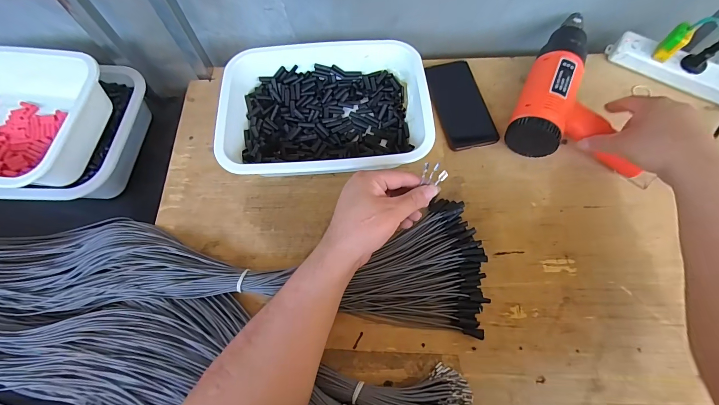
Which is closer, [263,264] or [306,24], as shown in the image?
[263,264]

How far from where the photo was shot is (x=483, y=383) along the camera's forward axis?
1.230ft

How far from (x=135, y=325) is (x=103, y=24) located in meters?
0.45

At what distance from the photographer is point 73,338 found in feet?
1.30

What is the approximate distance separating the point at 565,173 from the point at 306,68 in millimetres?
428

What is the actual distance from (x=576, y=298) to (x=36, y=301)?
709 mm

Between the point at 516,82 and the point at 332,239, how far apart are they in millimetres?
427

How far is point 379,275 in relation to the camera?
0.40m

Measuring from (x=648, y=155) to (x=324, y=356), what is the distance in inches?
17.52

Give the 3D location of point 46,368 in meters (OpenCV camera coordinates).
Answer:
(-0.389, 0.206, 0.395)

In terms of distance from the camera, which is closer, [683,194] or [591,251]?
[683,194]

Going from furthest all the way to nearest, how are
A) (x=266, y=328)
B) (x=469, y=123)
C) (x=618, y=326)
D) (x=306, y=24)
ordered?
(x=306, y=24) → (x=469, y=123) → (x=618, y=326) → (x=266, y=328)

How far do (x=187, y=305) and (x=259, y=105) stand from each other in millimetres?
306

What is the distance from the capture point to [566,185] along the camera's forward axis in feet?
1.52

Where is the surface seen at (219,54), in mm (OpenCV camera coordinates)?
(-264, -279, 599)

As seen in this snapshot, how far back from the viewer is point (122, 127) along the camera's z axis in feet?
1.61

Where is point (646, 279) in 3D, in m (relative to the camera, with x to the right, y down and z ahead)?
(0.369, 0.099, 0.409)

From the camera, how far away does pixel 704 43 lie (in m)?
0.49

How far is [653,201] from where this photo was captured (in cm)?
44.4

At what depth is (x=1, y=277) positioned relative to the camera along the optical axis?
455 millimetres

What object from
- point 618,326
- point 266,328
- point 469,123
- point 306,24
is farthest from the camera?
point 306,24

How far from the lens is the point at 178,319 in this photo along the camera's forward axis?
1.273 ft

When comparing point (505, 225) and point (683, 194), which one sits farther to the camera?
point (505, 225)
